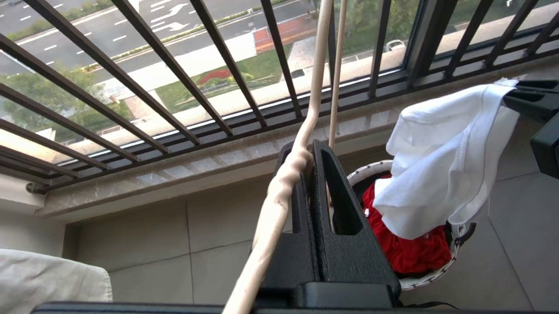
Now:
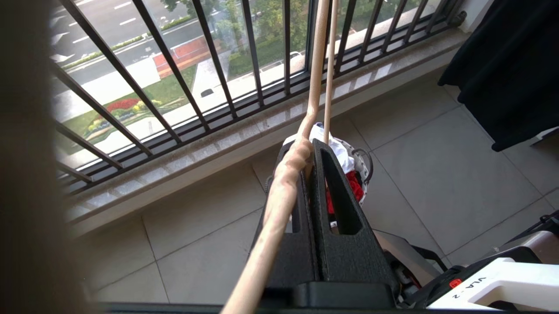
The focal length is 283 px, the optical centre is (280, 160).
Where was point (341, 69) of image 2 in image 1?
[455, 73]
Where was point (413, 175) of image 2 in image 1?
[532, 236]
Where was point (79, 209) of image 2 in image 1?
[125, 184]
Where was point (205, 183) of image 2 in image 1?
[255, 182]
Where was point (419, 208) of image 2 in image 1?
[532, 284]
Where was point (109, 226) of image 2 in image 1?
[155, 205]
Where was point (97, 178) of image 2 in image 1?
[144, 157]
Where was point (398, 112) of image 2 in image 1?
[528, 141]
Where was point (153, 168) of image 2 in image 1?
[200, 158]
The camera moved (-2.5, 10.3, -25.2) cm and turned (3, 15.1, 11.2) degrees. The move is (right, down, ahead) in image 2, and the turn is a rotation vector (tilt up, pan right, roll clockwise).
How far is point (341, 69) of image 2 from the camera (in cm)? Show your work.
Same point in image 1: (455, 73)
Lens distortion: small
Without the rotation = (455, 73) rotated by (-3, -15.1, -11.2) degrees = (347, 76)
Shift in y = 76 - 69 = 7 px, too small to triangulate
Depth by eye ~ 137.4 cm
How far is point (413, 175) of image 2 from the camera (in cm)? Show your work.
Same point in image 1: (532, 236)
Lens distortion: small
Without the rotation = (532, 236) rotated by (-3, -15.1, -11.2) degrees = (433, 202)
Shift in y = 202 - 175 = 27 px
Pixels from centre = 202 - 160 = 42 px
Depth = (focal length * move down - pixels from centre * move ahead) / shift = (283 * 10.3 - 42 * (-25.2)) / 27 = (2914.9 - (-1058.4)) / 27 = 3973.3 / 27 = 147.2 cm
